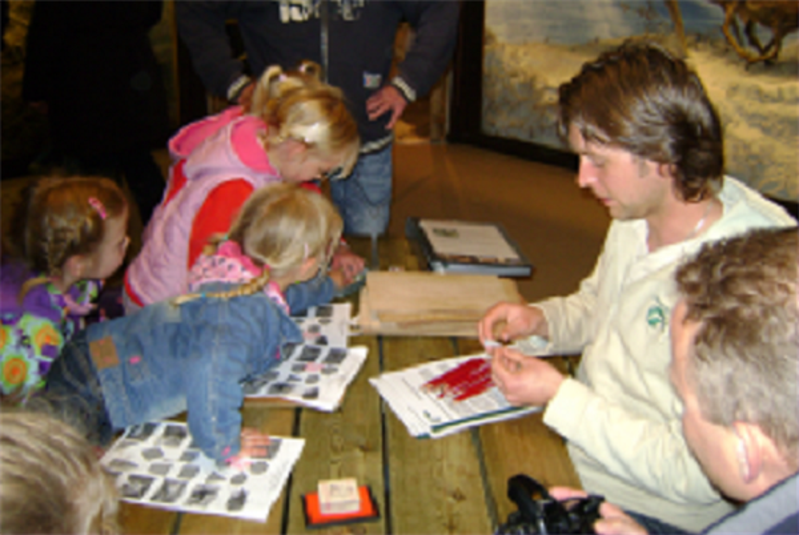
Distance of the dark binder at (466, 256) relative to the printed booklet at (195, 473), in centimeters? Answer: approximately 99.5cm
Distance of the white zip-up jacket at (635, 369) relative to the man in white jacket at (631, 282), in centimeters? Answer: approximately 15.8cm
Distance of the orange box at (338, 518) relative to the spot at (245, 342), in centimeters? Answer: approximately 39.9cm
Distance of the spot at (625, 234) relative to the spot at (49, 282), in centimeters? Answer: approximately 116.1cm
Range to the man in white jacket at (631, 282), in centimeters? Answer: approximately 188.0cm
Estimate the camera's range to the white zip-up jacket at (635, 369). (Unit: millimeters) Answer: approximately 1816mm
